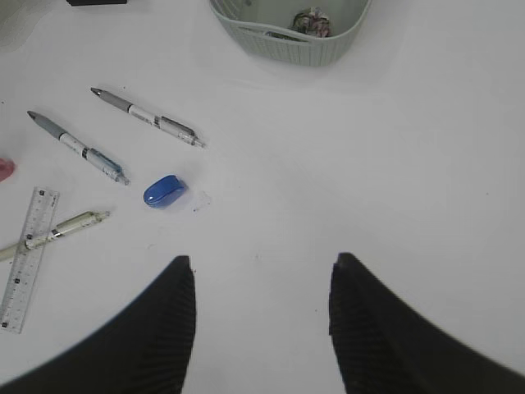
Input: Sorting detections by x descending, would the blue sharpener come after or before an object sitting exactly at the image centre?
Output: After
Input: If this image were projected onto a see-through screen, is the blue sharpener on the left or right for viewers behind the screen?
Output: Right
